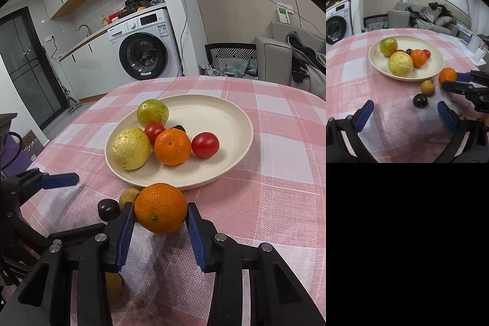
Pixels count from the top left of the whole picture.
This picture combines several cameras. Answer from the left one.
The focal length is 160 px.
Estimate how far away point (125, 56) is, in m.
1.143
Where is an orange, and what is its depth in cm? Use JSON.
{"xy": [160, 211], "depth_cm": 10.5}
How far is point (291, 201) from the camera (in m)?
0.117
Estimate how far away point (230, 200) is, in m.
0.142
